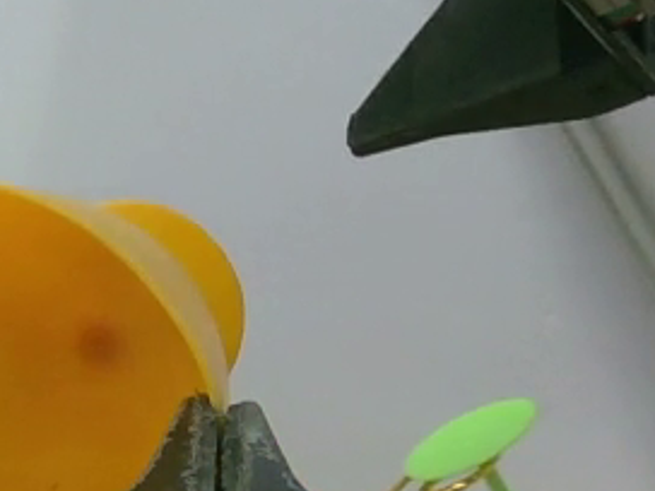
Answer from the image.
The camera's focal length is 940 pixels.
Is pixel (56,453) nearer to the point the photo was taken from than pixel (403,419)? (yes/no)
Yes
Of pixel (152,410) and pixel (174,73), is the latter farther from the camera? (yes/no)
Yes
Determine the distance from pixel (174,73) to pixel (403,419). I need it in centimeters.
31.2 cm
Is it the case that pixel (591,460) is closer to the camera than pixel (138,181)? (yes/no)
No
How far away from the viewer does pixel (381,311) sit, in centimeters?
73.2 cm
